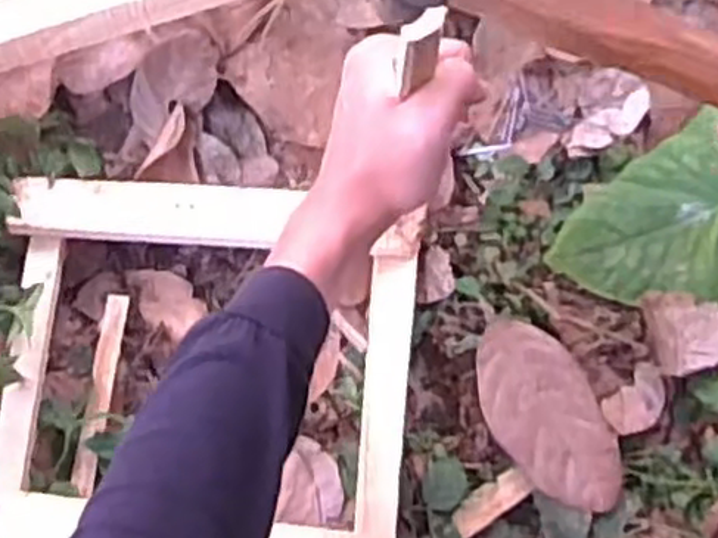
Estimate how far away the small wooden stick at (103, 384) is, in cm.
68.3
